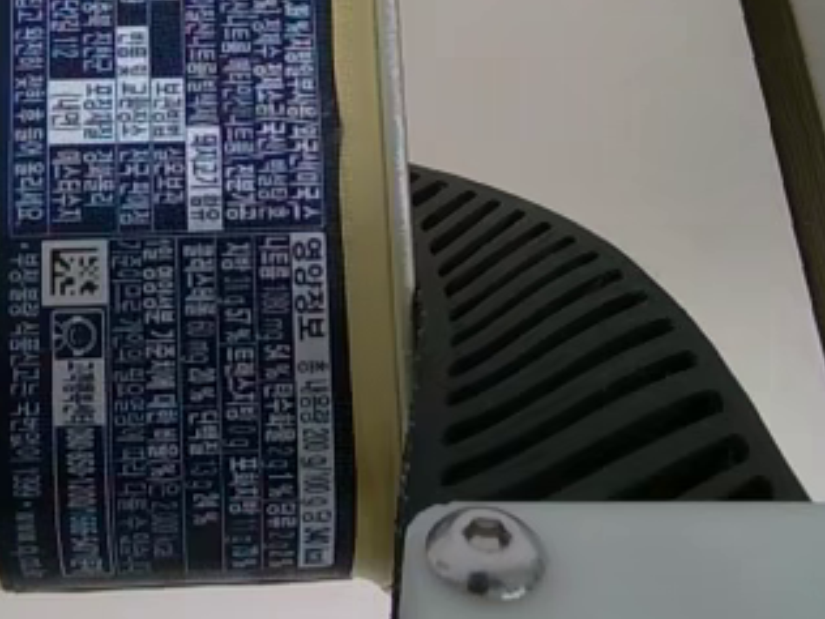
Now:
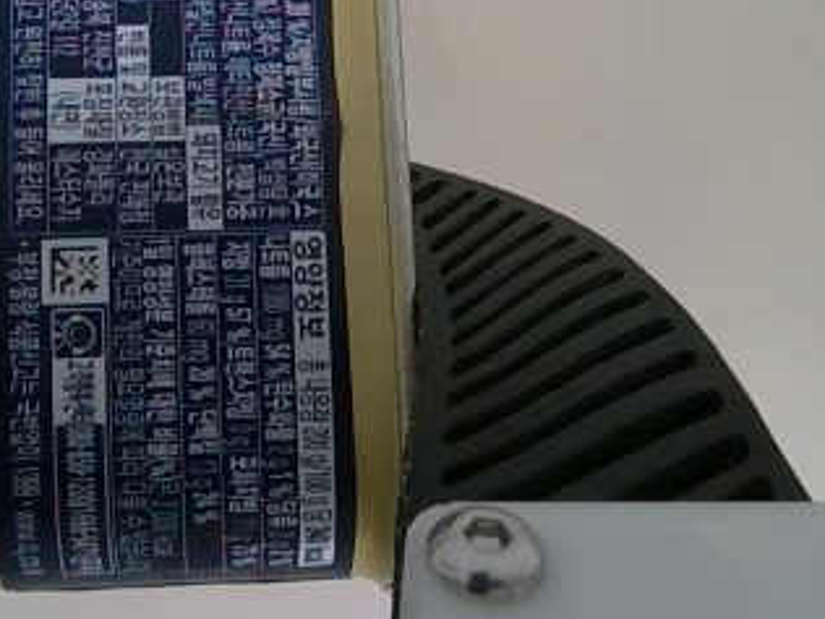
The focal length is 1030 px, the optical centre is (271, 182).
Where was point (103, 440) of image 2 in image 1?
moved
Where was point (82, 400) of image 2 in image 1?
moved
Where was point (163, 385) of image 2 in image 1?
moved
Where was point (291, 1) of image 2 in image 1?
moved
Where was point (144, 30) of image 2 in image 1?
moved
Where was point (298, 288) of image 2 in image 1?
moved
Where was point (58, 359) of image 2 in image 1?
moved
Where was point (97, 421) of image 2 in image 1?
moved
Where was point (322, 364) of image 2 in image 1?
moved
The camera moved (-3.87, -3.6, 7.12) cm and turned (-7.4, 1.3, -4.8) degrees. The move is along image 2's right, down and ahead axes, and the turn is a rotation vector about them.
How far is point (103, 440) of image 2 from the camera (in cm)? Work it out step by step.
Match in image 1: it moved, so can't triangulate
Depth by eye ≈ 9.8 cm
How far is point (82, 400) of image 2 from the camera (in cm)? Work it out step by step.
Match in image 1: it moved, so can't triangulate
Depth by eye ≈ 9.8 cm
